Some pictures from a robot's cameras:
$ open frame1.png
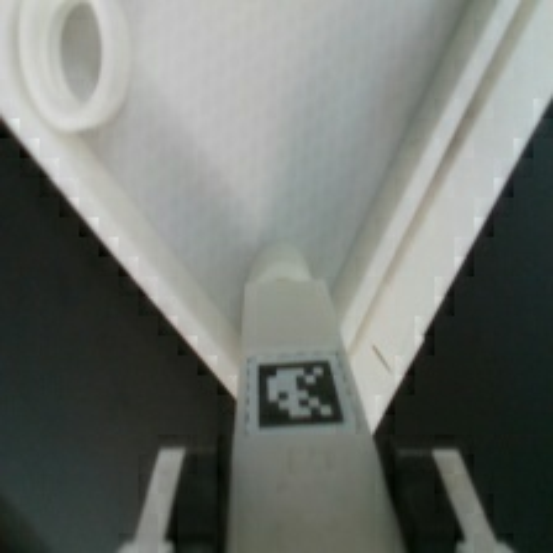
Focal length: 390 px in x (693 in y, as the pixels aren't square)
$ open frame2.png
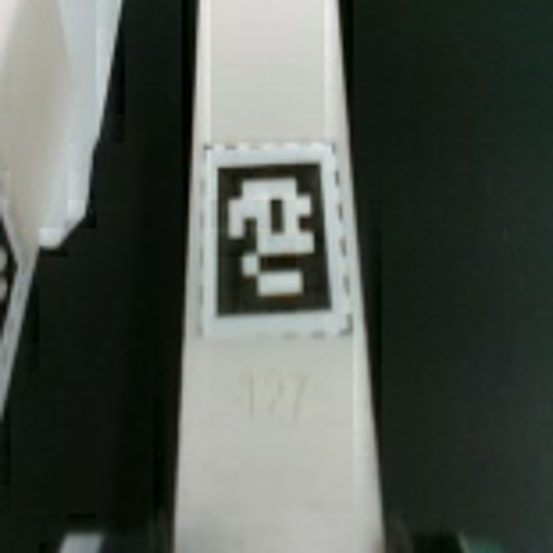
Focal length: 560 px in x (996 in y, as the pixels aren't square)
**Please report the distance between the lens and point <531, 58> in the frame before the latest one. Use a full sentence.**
The distance between the lens and point <531, 58> in the frame before the latest one is 15.5 cm.

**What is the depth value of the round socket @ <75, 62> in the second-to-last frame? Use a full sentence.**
The range from the camera to the round socket @ <75, 62> in the second-to-last frame is 16.5 cm.

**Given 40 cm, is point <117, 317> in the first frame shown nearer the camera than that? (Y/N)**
Y.

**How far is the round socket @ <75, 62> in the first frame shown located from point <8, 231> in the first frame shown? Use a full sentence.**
From the round socket @ <75, 62> in the first frame shown to point <8, 231> in the first frame shown it is 5.3 cm.

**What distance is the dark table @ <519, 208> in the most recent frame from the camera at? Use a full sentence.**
The dark table @ <519, 208> in the most recent frame is at a depth of 14.2 cm.

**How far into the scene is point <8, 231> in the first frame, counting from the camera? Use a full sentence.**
Measured from the camera, point <8, 231> in the first frame is 17.5 cm away.

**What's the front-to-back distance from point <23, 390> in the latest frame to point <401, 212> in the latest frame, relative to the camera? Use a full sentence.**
Point <401, 212> in the latest frame is more remote from the camera than point <23, 390> in the latest frame by 2.1 cm.

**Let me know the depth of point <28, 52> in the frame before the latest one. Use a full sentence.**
Point <28, 52> in the frame before the latest one appears at a camera distance of 14.0 cm.

